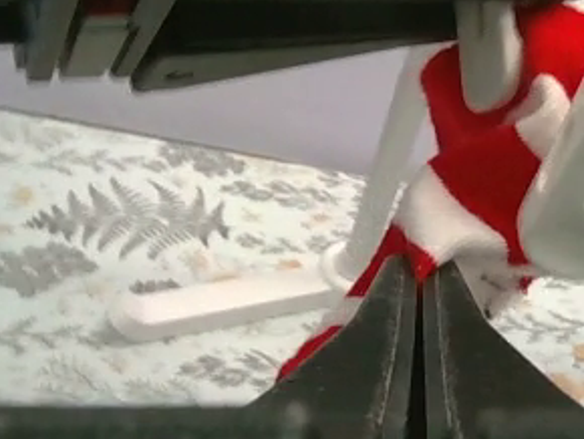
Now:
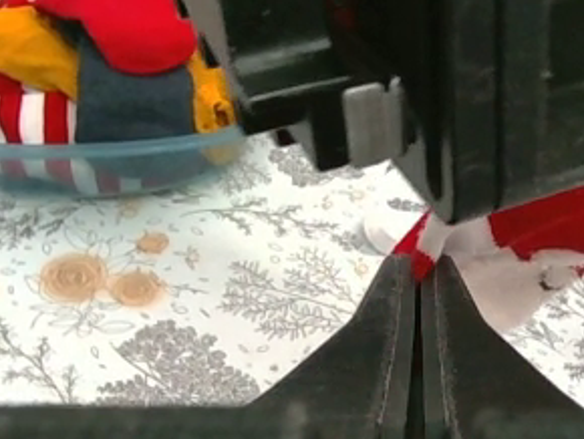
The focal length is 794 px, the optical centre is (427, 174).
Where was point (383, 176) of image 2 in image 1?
[119, 262]
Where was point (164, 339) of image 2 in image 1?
out of view
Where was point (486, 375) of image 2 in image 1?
on the gripper
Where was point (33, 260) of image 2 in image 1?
out of view
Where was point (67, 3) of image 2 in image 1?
out of view
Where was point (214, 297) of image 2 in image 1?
out of view
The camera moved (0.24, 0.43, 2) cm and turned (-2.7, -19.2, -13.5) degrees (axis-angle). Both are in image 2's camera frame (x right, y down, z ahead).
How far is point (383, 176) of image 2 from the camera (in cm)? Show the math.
Match in image 1: (119, 262)
Lens distortion: small
Without the rotation = (119, 262) rotated by (2.7, 19.2, 13.5) degrees = (391, 181)
Parallax in x = 391 - 383 = 8 px, too small to triangulate
Estimated depth ≈ 63.4 cm
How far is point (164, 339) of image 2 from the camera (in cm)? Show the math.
Match in image 1: out of view, so can't triangulate
Estimated depth ≈ 49.2 cm
